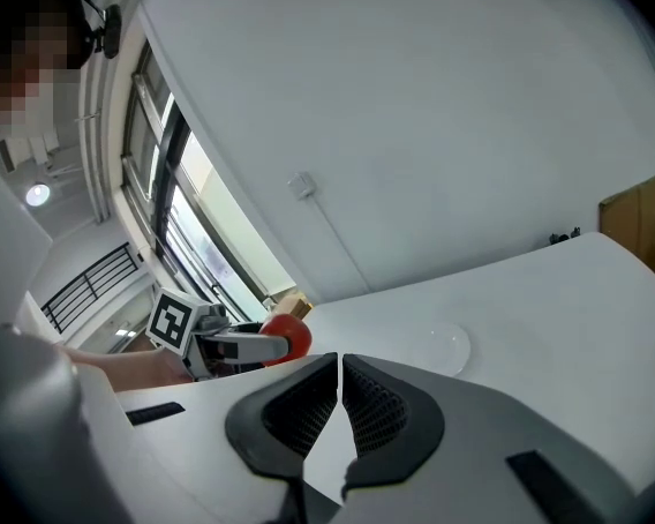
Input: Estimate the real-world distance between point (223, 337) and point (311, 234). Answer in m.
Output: 0.574 m
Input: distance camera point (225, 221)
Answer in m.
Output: 1.292 m
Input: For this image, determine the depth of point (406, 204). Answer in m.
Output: 0.515 m
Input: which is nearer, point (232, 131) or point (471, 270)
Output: point (471, 270)
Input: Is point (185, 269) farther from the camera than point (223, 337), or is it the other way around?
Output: point (185, 269)
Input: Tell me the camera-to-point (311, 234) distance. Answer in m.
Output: 0.710 m
